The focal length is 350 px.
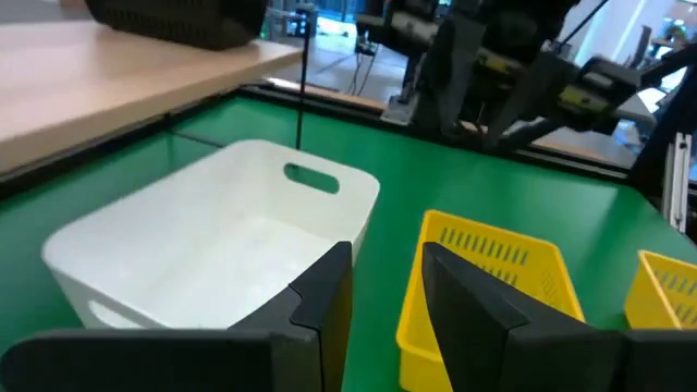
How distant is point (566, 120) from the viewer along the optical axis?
0.877 feet

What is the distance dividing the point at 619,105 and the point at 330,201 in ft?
0.771

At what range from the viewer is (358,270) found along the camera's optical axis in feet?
1.090

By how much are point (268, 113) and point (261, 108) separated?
1.31 inches

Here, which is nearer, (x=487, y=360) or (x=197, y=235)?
(x=487, y=360)

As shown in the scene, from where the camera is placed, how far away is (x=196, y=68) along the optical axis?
0.271 m

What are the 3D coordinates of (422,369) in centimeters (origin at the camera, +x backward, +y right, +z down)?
(-21.0, 4.2, 10.2)

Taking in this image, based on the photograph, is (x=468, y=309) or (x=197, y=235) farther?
(x=197, y=235)

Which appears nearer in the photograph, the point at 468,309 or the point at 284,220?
the point at 468,309

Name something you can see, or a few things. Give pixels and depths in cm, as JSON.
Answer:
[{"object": "yellow basket", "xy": [527, 277], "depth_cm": 32.6}, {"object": "white basket", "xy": [218, 240], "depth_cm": 32.8}]

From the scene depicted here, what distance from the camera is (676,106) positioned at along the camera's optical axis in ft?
1.692

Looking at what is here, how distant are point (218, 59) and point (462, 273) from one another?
0.299 m

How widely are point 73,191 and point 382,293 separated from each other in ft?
1.124

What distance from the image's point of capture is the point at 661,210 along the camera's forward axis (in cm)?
52.4

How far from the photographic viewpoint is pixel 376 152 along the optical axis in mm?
564

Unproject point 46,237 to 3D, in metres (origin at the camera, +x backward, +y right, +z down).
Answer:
(-0.313, -0.274, 0.034)

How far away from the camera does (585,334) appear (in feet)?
0.137

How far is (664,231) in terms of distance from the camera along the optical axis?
0.479 m
